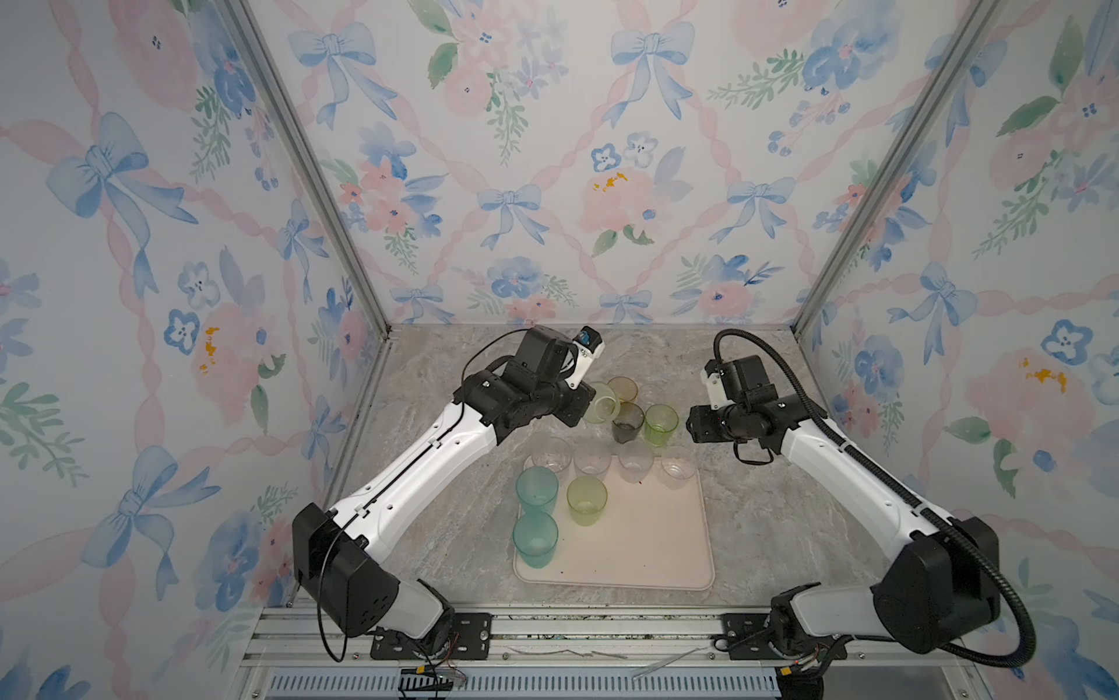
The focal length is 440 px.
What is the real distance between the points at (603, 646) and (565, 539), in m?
0.19
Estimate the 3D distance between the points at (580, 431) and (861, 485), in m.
0.62
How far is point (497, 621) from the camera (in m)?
0.78
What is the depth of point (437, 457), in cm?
47.4
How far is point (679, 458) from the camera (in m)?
0.94
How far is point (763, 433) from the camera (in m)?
0.60
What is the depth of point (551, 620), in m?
0.78
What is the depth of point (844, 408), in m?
1.09
